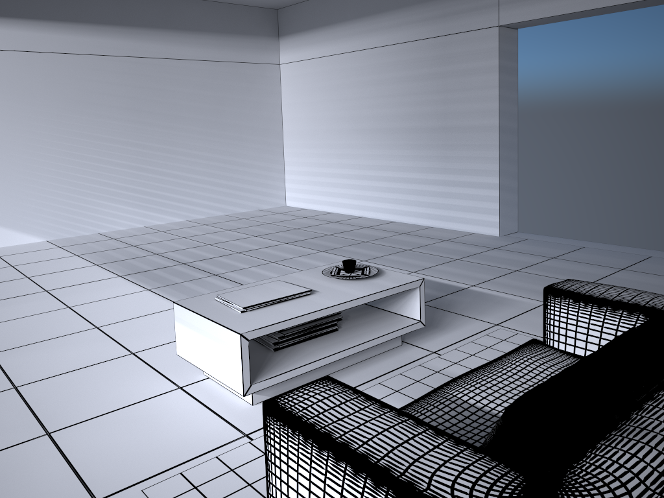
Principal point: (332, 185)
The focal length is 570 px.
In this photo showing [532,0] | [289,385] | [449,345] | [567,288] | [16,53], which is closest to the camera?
[567,288]

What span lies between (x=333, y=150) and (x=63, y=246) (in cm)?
367

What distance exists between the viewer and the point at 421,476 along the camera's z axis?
3.79 ft

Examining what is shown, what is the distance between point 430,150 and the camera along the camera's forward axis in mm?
6783

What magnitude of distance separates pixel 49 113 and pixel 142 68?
1.31 meters

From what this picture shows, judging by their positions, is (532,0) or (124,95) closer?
(532,0)

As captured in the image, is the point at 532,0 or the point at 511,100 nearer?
the point at 532,0

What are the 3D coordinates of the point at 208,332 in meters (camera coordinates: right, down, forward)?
(-0.57, 0.68, 2.66)

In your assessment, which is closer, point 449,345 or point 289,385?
point 289,385

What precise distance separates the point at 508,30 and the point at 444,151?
148cm

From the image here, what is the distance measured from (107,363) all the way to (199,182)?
5.11 m

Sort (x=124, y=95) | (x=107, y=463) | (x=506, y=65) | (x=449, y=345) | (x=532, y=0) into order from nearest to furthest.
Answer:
(x=107, y=463) → (x=449, y=345) → (x=532, y=0) → (x=506, y=65) → (x=124, y=95)

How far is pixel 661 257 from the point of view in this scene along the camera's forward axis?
5.06 m

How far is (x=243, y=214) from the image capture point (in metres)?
8.39

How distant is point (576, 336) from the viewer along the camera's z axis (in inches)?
91.4

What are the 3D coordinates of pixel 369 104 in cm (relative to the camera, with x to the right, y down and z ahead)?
(50, -106, 747)

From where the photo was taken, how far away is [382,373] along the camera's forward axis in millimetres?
2893

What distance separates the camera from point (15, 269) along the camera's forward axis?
5428 millimetres

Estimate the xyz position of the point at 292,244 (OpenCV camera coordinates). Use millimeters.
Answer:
(-422, 631, 6148)

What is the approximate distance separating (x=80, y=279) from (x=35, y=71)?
9.83ft

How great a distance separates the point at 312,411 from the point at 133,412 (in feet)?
4.94

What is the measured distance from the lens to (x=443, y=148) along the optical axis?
21.8 ft

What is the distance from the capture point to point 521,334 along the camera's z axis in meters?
3.34
